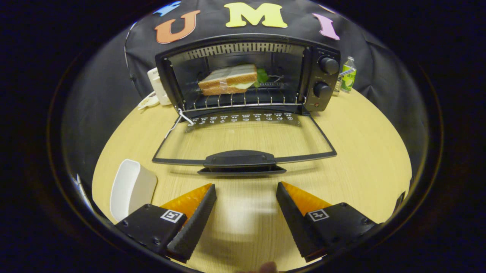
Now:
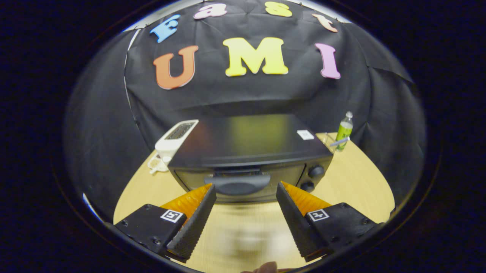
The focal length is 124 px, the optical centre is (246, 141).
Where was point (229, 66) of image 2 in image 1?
[230, 21]
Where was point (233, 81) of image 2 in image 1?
[233, 31]
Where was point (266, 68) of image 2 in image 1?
[265, 22]
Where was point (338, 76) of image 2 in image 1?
[337, 38]
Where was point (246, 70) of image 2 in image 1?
[246, 23]
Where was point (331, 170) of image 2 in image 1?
[338, 103]
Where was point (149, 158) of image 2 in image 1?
[140, 102]
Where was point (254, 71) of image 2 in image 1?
[254, 23]
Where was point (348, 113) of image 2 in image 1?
[350, 57]
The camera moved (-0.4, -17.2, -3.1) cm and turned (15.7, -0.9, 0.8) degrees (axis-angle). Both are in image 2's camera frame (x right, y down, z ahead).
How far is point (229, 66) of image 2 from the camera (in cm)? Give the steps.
In image 1: (230, 21)
Lens distortion: too large to triangulate
Estimated depth ≈ 51.1 cm
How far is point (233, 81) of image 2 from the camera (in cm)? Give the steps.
In image 1: (233, 31)
Lens distortion: too large to triangulate
Estimated depth ≈ 54.7 cm
